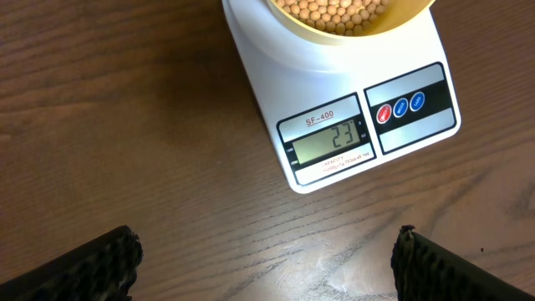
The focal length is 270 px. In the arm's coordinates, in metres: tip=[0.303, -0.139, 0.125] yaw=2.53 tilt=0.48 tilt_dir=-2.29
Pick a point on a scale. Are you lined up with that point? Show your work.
Scale: pixel (357, 100)
Going straight down, the gripper lands at: (258, 194)
Error right in the image ≈ 0.075 m
Error up in the image ≈ 0.076 m
Image right, in the arm's axes = (cos(yaw), sin(yaw)) = (cos(2.53), sin(2.53)) = (-0.819, 0.574)
Image up, in the arm's axes = (-sin(yaw), cos(yaw)) = (-0.574, -0.819)
Move = error right × image right + error up × image up = 0.075 × (-0.819, 0.574) + 0.076 × (-0.574, -0.819) = (-0.105, -0.019) m
Target = tip + move = (0.303, -0.139) + (-0.105, -0.019) = (0.198, -0.158) m
Length of the move = √((-0.105)² + (-0.019)²) = 0.107 m
Lined up (within 0.02 m)? 0.107 ≥ 0.02, so no
